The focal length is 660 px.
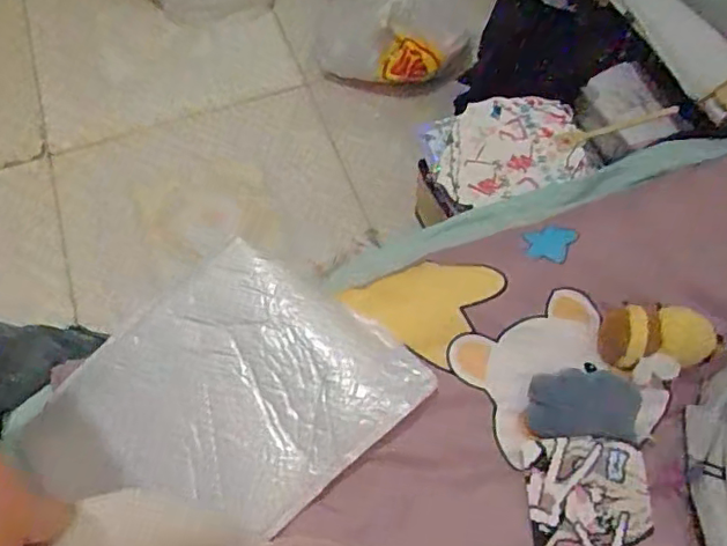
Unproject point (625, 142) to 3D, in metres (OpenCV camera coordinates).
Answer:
(0.382, -0.189, 0.958)

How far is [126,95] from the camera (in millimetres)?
1326

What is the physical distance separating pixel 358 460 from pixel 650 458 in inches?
11.84

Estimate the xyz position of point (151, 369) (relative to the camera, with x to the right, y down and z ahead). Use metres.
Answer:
(-0.220, 0.100, 0.686)

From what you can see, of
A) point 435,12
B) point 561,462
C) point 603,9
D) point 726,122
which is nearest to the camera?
point 561,462

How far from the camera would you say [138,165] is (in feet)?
3.96

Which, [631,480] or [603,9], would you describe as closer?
[631,480]

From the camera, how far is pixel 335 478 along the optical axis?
641 millimetres

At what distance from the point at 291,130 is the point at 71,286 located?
19.45 inches

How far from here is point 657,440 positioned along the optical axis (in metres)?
0.69

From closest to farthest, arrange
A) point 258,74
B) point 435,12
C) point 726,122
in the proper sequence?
point 726,122
point 435,12
point 258,74

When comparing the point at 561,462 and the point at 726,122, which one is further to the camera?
the point at 726,122

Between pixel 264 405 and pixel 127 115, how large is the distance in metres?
0.85

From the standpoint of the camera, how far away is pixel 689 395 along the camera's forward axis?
70.2cm

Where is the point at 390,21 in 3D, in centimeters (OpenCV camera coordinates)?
(4.9, -46.0, 120.4)

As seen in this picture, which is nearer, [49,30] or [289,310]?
[289,310]

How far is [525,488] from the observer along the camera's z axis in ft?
2.11

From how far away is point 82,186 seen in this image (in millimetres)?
1201

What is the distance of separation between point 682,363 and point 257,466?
45.9cm

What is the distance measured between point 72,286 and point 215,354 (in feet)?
1.76

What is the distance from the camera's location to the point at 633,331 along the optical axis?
2.327 ft

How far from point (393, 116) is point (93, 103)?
59.9 centimetres

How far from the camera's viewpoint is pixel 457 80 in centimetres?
120.2
